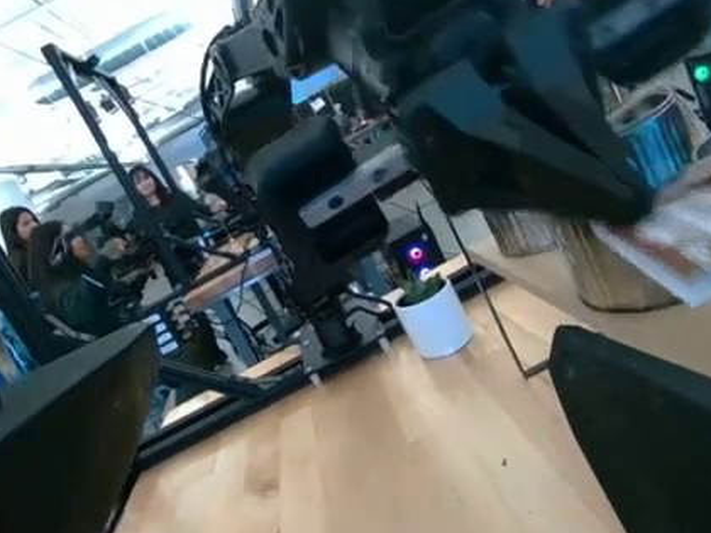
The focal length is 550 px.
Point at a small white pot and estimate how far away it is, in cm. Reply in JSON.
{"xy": [434, 320], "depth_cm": 64.2}
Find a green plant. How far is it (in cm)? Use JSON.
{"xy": [418, 286], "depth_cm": 66.8}
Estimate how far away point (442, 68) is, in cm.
20.7
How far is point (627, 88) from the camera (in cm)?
22.6
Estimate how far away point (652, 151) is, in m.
0.249
